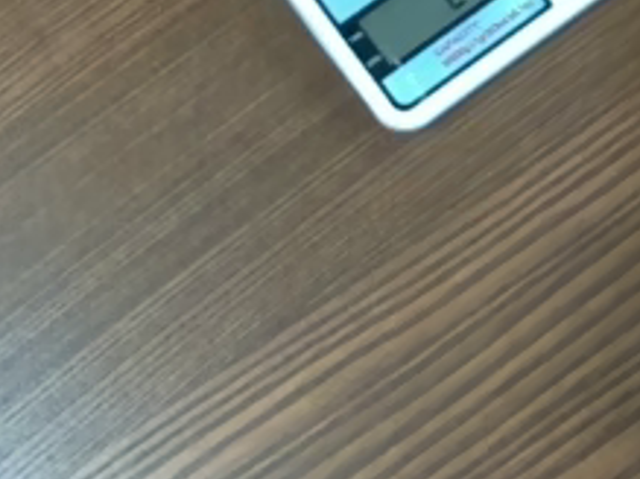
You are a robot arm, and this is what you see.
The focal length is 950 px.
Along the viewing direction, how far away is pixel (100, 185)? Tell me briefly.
0.345 metres or so.
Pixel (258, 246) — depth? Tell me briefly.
0.339 metres.
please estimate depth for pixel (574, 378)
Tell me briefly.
0.325 metres or so.
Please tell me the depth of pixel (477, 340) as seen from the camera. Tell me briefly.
Around 0.329 metres.
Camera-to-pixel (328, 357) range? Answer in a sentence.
It's about 0.333 metres away.
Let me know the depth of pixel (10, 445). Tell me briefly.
Roughly 0.337 metres.
